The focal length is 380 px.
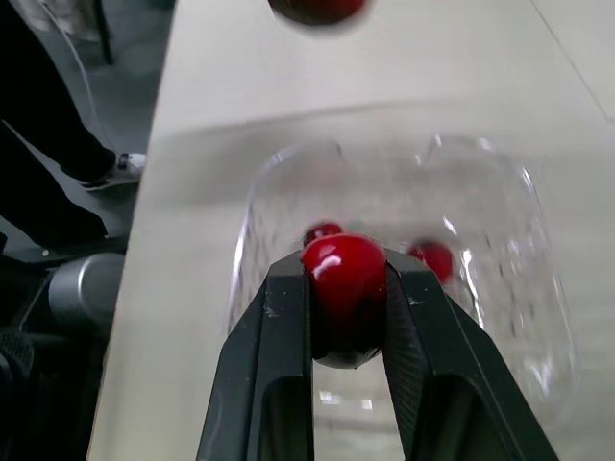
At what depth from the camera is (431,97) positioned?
0.325m

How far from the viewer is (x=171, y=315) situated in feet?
0.816

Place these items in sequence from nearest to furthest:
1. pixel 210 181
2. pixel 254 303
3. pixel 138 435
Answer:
pixel 254 303, pixel 138 435, pixel 210 181

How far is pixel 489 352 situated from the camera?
6.2 centimetres

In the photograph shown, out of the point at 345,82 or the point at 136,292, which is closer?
the point at 136,292

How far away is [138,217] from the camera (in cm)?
29.3

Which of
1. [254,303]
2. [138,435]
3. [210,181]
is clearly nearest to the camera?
[254,303]

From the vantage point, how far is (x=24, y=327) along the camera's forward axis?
361 mm

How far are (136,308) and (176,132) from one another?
166 millimetres

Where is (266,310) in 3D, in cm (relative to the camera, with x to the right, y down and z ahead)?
(-0.8, 1.4, 6.9)

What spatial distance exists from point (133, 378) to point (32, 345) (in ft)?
0.509

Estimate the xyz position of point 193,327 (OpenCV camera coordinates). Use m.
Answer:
(-0.075, 0.061, 0.243)

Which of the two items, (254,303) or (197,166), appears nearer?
(254,303)

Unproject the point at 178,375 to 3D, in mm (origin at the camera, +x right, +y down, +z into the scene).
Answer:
(-80, 87, 229)

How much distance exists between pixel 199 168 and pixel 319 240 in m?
0.248

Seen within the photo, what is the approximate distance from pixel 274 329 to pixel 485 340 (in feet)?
0.119

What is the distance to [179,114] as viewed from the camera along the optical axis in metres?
0.349

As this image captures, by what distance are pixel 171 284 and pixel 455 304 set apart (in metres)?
0.227

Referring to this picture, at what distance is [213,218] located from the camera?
28.4cm

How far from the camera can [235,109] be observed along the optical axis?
34.3 cm

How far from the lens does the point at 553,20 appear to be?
0.366 meters

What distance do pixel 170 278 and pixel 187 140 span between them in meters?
0.132

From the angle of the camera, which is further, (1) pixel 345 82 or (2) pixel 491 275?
(1) pixel 345 82
